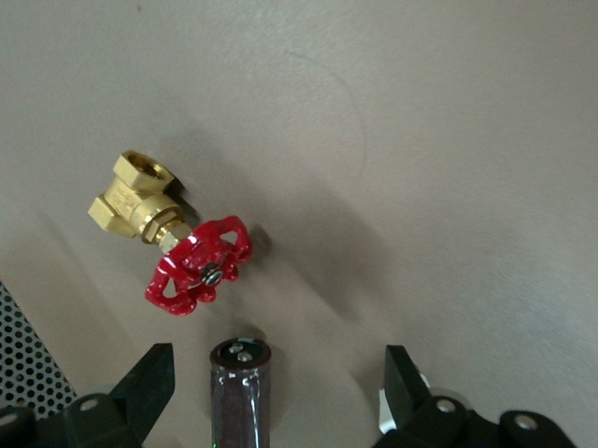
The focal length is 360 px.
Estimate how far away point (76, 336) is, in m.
0.21
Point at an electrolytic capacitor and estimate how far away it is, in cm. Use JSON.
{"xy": [239, 359], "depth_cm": 17.5}
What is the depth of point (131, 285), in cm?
19.7
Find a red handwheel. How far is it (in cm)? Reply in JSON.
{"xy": [204, 260], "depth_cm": 14.3}
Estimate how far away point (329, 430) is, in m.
0.20
